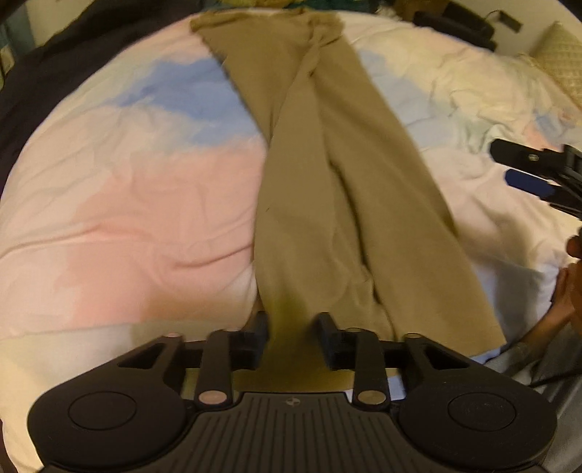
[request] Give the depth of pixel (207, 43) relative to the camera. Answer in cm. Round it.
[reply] Depth: 29 centimeters.
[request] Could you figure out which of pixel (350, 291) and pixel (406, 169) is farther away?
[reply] Pixel (406, 169) lies farther out.
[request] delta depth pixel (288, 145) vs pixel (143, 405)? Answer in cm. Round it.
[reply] Depth difference is 17 centimeters.
